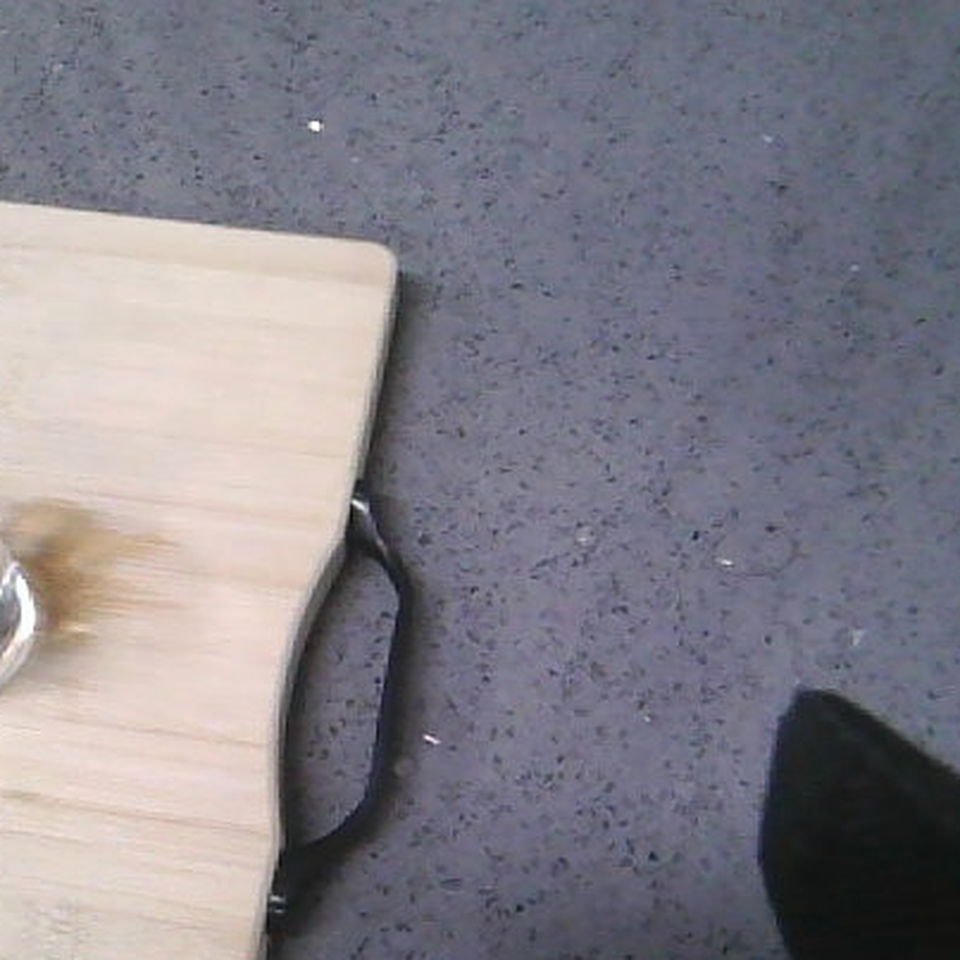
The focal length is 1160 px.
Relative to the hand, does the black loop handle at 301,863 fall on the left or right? Left.
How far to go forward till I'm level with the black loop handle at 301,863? 11 centimetres.
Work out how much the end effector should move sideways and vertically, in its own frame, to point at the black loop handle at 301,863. Left 2 centimetres and down 10 centimetres.
